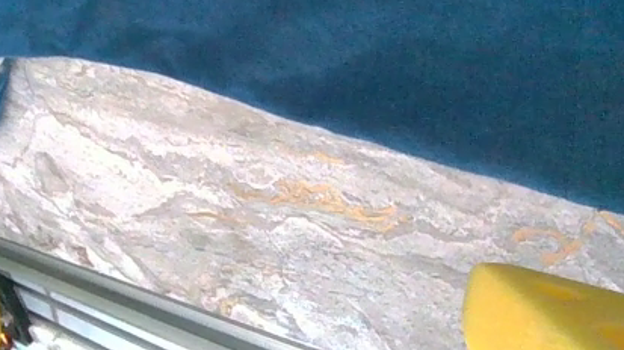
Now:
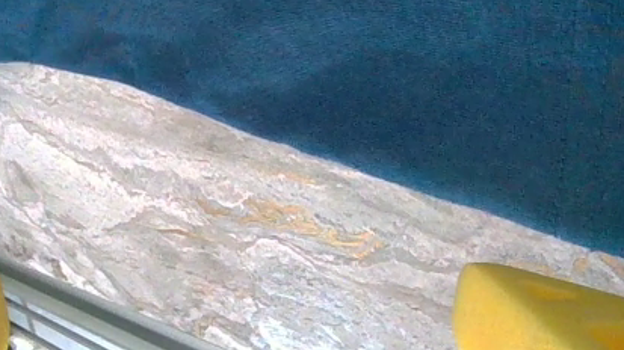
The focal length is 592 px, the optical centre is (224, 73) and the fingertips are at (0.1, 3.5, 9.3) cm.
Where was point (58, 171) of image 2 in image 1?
[89, 161]
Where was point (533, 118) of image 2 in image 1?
[546, 96]
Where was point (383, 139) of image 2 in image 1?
[409, 119]
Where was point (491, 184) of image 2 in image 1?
[508, 156]
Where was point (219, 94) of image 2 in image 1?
[255, 82]
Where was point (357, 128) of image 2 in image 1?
[385, 111]
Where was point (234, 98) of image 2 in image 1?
[270, 86]
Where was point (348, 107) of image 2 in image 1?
[377, 92]
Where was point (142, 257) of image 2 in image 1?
[171, 240]
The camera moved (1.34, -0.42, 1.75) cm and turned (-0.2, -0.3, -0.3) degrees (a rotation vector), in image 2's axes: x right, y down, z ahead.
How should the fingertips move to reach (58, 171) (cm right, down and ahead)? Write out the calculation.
Same point in image 1: (89, 161)
Lens distortion: small
Without the rotation = (89, 161) rotated by (0.2, 0.3, 0.3) degrees = (92, 158)
Shift in x = 92 - 58 = 34 px
Pixels from centre = 92 - 224 = -132 px
Depth = (focal length × move right - pixels from centre × move ahead) / shift = (592 × 1.34 - (-132) × 1.75) / 34 = (793.28 - (-231)) / 34 = 1024.28 / 34 = 30.1 cm
Right of the camera = (x - centre x) × depth / focal length = (58 - 224) × 30.1 / 592 = -8.4 cm
Down from the camera = (y - centre y) × depth / focal length = (171 - 73) × 30.1 / 592 = 5.0 cm
From the fingertips = (right, down, depth) - fingertips = (-8.4, 5.0, 30.1) - (0.1, 3.5, 9.3) = (-8.5, 1.5, 20.8) cm
Is that point where the fingertips would close? no
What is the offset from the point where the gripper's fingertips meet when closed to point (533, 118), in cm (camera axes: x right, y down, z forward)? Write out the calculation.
Same point in image 1: (546, 96)
Lens distortion: small
Without the rotation = (546, 96) rotated by (0.2, 0.3, 0.3) degrees = (550, 96)
Shift in y = 96 - 118 = -22 px
Pixels from centre = 96 - 73 = 23 px
Depth = (focal length × move down - pixels from centre × move ahead) / shift = (592 × (-0.42) - 23 × 1.75) / (-22) = (-248.64 - 40.25) / (-22) = -288.89 / (-22) = 13.1 cm
Right of the camera = (x - centre x) × depth / focal length = (533 - 224) × 13.1 / 592 = 6.8 cm
Down from the camera = (y - centre y) × depth / focal length = (118 - 73) × 13.1 / 592 = 1.0 cm
From the fingertips = (right, down, depth) - fingertips = (6.8, 1.0, 13.1) - (0.1, 3.5, 9.3) = (6.7, -2.5, 3.8) cm
Is that point where the fingertips would close? no
